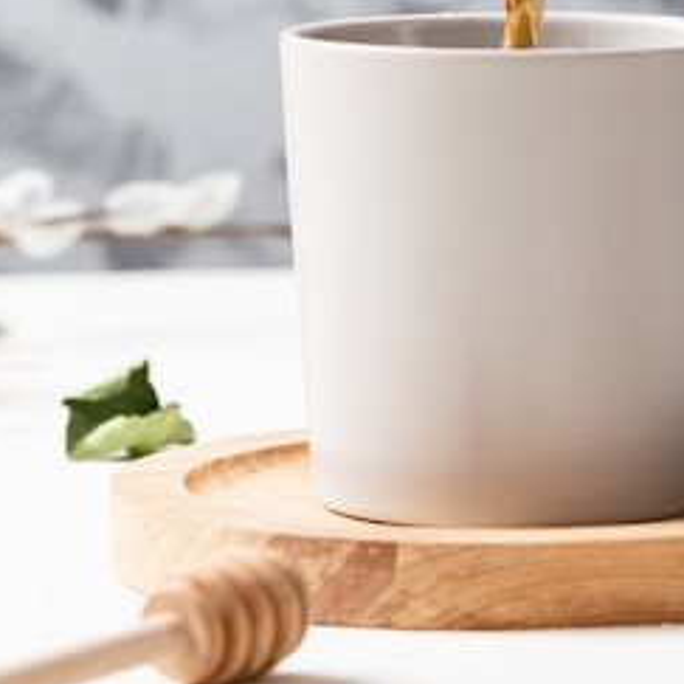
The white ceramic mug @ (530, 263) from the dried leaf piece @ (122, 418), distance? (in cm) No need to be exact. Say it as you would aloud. nineteen centimetres
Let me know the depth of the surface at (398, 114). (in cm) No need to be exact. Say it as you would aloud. seventy-two centimetres
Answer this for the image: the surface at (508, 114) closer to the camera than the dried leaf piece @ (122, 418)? yes
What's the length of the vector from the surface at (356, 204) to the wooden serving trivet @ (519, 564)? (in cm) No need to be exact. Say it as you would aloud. seven centimetres
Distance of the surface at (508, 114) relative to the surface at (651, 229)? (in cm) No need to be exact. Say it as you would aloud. four centimetres
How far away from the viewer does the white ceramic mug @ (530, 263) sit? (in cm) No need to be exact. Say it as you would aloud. seventy-two centimetres
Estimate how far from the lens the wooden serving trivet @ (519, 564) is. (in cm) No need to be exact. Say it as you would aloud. seventy centimetres
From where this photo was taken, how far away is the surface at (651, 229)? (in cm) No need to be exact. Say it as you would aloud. seventy-two centimetres
